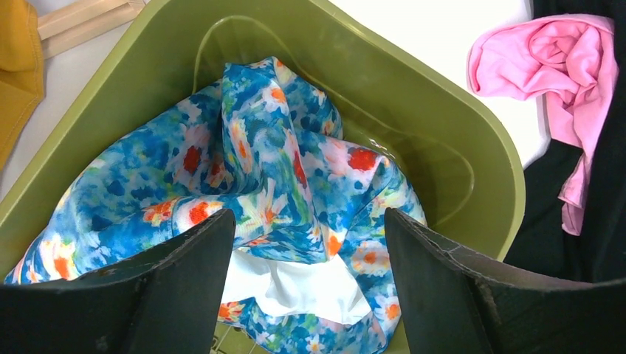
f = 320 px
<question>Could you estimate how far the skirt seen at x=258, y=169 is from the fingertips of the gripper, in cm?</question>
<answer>5.1</answer>
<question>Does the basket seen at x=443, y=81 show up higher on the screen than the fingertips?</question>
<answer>yes</answer>
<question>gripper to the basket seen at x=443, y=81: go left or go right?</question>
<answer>right</answer>
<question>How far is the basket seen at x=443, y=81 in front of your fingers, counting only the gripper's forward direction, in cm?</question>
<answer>9.5</answer>
